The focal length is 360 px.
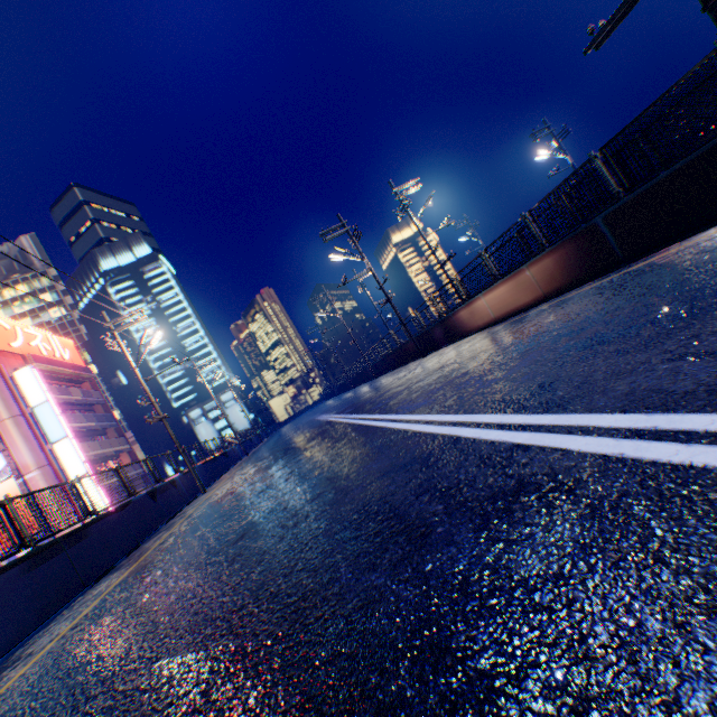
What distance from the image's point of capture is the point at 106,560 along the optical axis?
9.12 metres

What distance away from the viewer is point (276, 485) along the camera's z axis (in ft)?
22.7

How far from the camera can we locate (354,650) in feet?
5.00

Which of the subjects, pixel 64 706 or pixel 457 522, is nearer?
pixel 457 522

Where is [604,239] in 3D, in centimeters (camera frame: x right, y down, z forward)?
(598, -290, 872)

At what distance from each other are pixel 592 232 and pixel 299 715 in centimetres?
1064

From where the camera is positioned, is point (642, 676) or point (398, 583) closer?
point (642, 676)

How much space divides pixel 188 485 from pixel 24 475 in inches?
798

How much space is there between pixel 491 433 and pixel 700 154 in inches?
293

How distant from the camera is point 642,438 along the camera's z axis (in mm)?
1789

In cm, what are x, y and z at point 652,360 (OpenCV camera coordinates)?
(214, 1, 261)

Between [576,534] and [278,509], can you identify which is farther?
[278,509]

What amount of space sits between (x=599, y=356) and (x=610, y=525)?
2426 millimetres

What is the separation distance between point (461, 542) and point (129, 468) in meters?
46.4

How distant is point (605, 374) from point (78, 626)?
7.16 metres

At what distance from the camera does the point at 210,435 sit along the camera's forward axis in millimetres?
79250

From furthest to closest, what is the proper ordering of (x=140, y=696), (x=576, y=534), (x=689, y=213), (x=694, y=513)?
(x=689, y=213)
(x=140, y=696)
(x=576, y=534)
(x=694, y=513)

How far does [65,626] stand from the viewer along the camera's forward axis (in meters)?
5.48

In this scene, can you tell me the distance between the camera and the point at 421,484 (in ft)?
9.32

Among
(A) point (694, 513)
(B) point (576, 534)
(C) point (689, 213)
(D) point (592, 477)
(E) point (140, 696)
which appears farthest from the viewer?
(C) point (689, 213)

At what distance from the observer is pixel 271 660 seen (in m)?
1.78

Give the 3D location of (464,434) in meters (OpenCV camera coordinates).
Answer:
(1.01, 0.72, 3.43)

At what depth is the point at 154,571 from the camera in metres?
5.64
